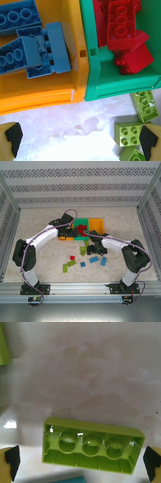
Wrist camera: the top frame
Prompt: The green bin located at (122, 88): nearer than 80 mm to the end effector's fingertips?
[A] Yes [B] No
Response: B

